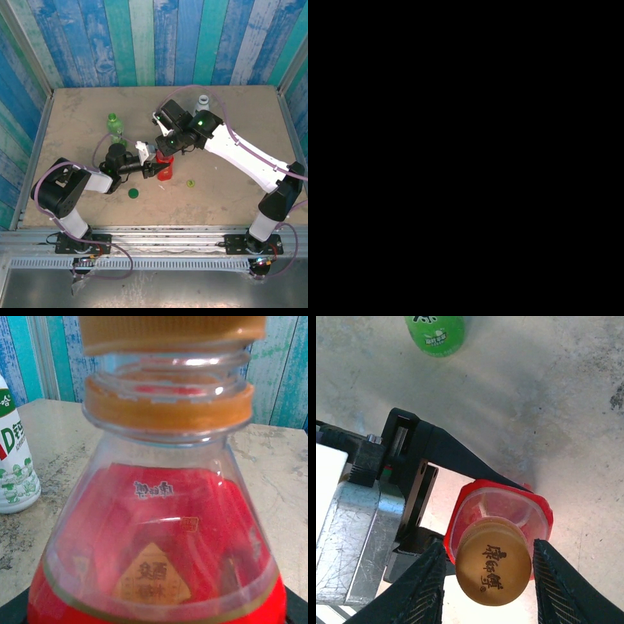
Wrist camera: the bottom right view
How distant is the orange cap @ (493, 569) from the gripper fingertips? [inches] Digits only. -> 0.2
